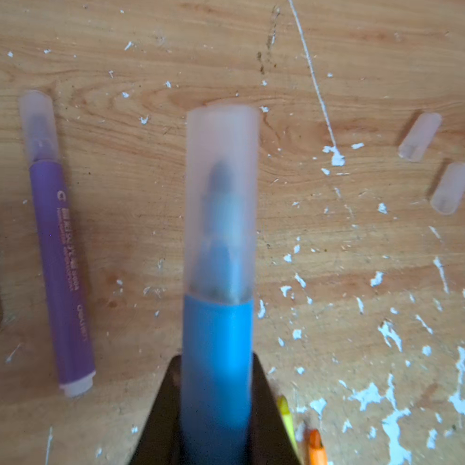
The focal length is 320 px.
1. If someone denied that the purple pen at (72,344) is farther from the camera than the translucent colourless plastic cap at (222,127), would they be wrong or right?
wrong
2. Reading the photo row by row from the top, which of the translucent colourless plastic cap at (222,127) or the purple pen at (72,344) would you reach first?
the translucent colourless plastic cap
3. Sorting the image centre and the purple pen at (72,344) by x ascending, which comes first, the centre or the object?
the object
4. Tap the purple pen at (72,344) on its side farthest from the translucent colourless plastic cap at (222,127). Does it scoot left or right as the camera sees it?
right
